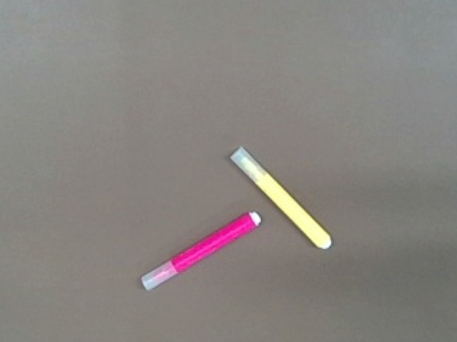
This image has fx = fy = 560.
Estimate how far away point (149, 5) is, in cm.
51.5
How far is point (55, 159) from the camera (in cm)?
54.2
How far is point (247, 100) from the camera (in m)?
0.53
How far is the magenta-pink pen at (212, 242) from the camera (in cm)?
56.4
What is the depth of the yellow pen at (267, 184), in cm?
56.8
